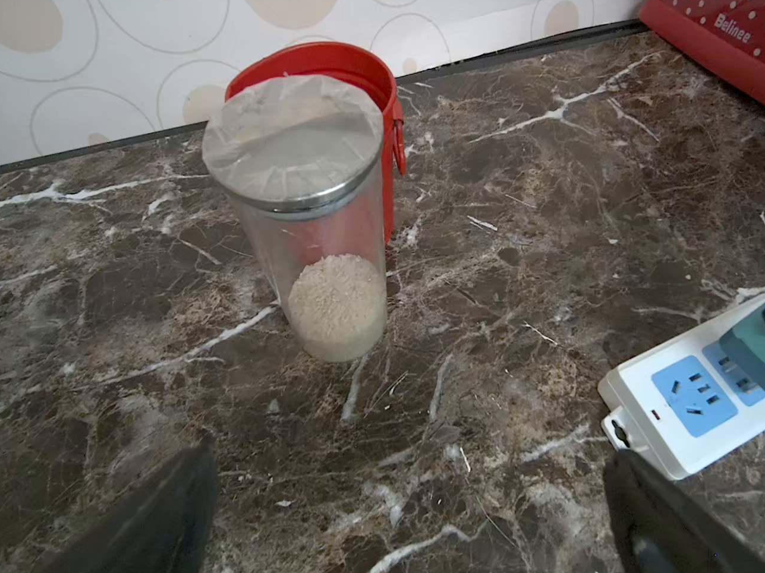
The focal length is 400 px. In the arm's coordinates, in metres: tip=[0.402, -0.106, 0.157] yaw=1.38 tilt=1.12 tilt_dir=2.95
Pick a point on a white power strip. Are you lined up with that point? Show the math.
White power strip: pixel (667, 383)
Where the gripper would land, going straight down: (405, 525)
Error right in the image ~ 0.148 m
Error up in the image ~ 0.061 m
Image right, in the arm's axes = (cos(yaw), sin(yaw)) = (cos(1.38), sin(1.38)) = (0.190, 0.982)
Image up, in the arm's axes = (-sin(yaw), cos(yaw)) = (-0.982, 0.190)
Move = error right * image right + error up * image up = 0.148 * (0.190, 0.982) + 0.061 * (-0.982, 0.190) = (-0.032, 0.157) m
New position = tip + move = (0.402, -0.106) + (-0.032, 0.157) = (0.370, 0.051) m
Distance to move = sqrt((-0.032)**2 + 0.157**2) = 0.160 m
Lined up (within 0.02 m)? 0.160 >= 0.02, so no
